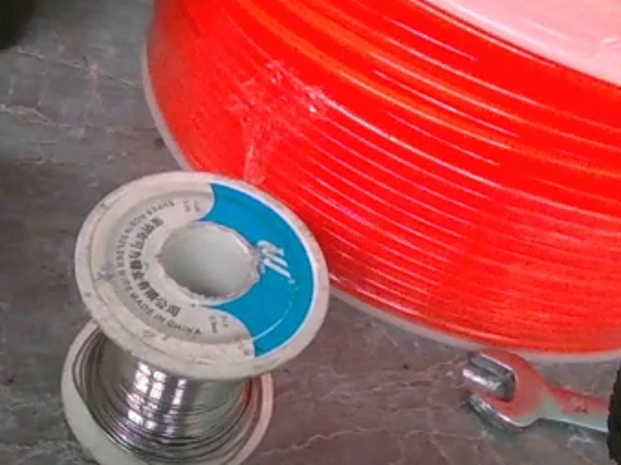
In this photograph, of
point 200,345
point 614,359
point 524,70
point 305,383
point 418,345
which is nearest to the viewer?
point 200,345

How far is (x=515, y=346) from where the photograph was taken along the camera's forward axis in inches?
10.66

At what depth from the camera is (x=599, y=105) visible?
19.5 cm

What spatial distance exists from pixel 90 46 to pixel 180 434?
0.652 ft

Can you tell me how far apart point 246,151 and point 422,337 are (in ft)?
0.304

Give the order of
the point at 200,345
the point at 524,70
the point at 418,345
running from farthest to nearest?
1. the point at 418,345
2. the point at 524,70
3. the point at 200,345

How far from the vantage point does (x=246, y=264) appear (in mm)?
184

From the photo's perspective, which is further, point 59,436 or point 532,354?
point 532,354

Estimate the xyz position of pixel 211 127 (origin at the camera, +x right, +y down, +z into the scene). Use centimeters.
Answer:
(-3.7, -3.9, 25.8)

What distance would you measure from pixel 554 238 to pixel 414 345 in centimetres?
6.3

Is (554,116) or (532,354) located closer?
(554,116)

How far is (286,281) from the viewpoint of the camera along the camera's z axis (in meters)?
0.183

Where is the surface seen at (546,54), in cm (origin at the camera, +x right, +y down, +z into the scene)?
(6.1, -4.6, 18.6)

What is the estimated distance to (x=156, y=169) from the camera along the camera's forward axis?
0.282m

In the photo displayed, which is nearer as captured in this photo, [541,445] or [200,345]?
[200,345]

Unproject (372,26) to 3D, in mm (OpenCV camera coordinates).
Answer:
(18, -59, 201)

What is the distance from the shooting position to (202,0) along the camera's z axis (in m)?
0.244

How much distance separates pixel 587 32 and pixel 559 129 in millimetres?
28

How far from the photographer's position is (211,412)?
0.653 feet

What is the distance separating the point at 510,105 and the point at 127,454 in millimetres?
144

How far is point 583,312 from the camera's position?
260mm

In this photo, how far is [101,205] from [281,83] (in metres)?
0.076

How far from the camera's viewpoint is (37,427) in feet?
0.657
